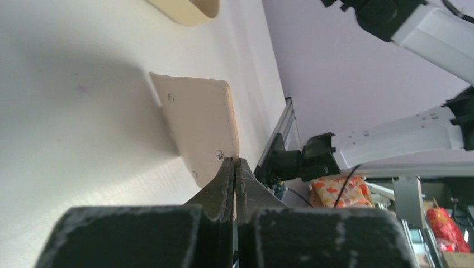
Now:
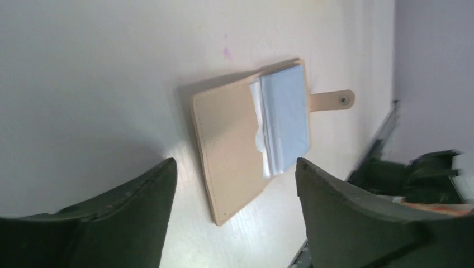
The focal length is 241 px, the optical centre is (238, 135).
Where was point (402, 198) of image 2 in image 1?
[299, 179]
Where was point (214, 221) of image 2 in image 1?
hidden
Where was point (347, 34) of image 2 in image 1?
[221, 50]
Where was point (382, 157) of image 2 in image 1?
[285, 148]
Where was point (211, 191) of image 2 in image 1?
hidden
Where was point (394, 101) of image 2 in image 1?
[287, 98]
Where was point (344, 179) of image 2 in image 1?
[252, 174]
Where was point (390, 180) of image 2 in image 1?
[289, 165]
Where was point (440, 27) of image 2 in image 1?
[303, 34]
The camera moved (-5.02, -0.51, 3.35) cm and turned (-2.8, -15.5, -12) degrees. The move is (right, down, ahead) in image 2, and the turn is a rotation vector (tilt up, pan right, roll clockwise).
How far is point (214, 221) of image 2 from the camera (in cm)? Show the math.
Same point in image 1: hidden, so can't triangulate
Depth ≈ 18.8 cm
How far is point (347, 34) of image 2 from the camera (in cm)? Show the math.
Same point in image 1: (221, 50)
Lens distortion: small
Corrected for the turn = (221, 50) rotated by (2.8, 15.5, 12) degrees = (307, 39)
Parallax in x = 307 - 347 = -40 px
Pixels from centre = 307 - 238 = 69 px
Depth = (focal length × move right - pixels from centre × move ahead) / parallax = (241 × (-5.02) - 69 × 3.35) / (-40) = (-1209.82 - 231.15) / (-40) = -1440.97 / (-40) = 36.0 cm
